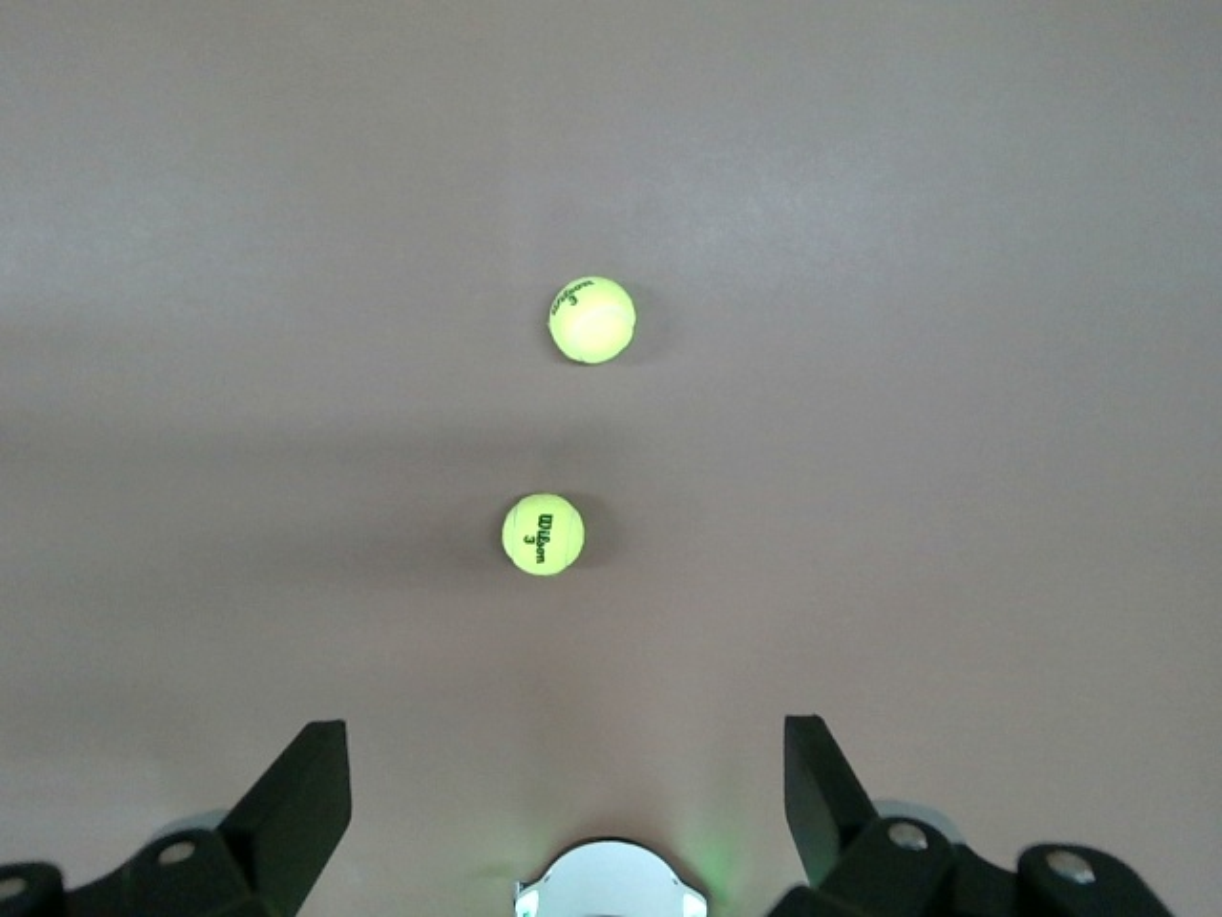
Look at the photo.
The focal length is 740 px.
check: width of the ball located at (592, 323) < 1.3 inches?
no
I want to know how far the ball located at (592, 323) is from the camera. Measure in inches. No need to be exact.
around 22 inches
